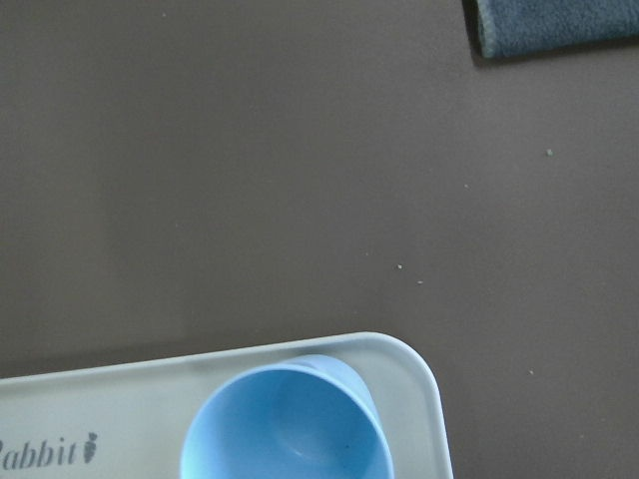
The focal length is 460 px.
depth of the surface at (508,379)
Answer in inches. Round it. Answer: 9 in, roughly.
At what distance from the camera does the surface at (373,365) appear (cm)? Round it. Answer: About 24 cm.
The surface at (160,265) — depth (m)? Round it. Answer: Looks like 0.26 m.
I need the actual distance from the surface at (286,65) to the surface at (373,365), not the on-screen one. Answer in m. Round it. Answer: It comes to 0.17 m.
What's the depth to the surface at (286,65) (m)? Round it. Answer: Estimated at 0.26 m.
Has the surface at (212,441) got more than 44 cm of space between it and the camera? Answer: No
